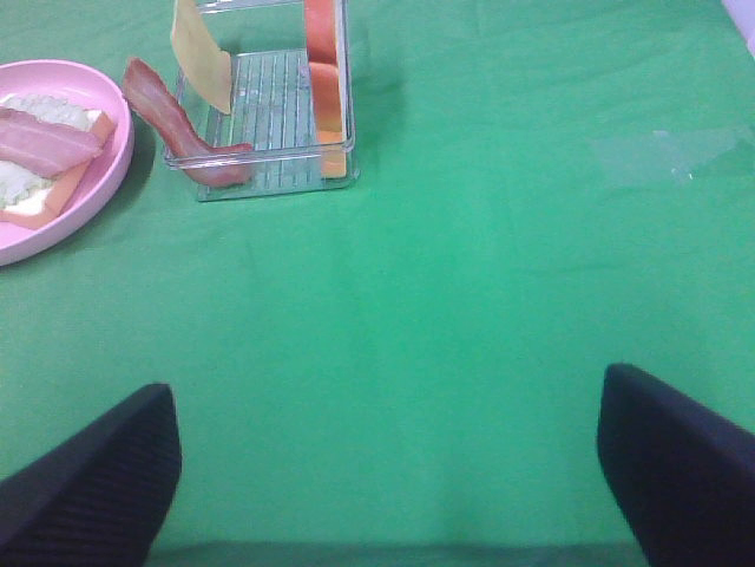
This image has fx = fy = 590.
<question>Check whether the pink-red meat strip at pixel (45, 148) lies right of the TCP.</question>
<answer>No</answer>
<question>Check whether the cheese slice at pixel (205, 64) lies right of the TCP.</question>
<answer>No</answer>
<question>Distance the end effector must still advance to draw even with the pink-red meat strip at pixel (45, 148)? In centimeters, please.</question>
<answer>34.1 centimeters</answer>
